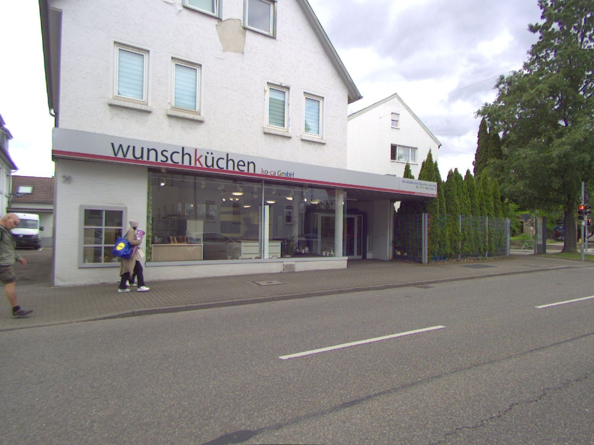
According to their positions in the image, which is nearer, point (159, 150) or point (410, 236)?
point (159, 150)

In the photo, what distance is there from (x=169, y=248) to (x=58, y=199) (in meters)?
3.10

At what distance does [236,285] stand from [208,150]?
12.3 ft

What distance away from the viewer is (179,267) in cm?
1023

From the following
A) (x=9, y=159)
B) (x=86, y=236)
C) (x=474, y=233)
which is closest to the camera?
(x=86, y=236)

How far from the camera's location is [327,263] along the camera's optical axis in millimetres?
13118

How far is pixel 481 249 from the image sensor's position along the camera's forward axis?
18877mm

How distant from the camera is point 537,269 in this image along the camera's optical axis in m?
14.6

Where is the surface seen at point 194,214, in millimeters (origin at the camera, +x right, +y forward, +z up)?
(-4413, 15617, 307)

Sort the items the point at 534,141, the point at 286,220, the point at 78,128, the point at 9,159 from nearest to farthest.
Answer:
the point at 78,128 < the point at 286,220 < the point at 534,141 < the point at 9,159

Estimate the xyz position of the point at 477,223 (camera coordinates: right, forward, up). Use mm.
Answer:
(9130, 18764, -41)

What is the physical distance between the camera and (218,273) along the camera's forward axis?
422 inches

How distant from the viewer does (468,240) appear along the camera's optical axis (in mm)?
18059

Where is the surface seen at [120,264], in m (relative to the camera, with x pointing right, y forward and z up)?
(-4.01, 8.18, -0.92)

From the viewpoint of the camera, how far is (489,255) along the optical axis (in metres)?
19.3

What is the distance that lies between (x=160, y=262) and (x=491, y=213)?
1726 cm

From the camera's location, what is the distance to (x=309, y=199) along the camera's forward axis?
20.6m

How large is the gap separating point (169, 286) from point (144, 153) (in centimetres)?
331

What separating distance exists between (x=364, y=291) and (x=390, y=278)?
6.48 feet

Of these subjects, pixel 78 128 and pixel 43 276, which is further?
pixel 43 276

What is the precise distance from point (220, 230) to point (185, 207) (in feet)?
20.8

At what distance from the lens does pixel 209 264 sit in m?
10.7

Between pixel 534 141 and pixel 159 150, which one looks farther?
pixel 534 141
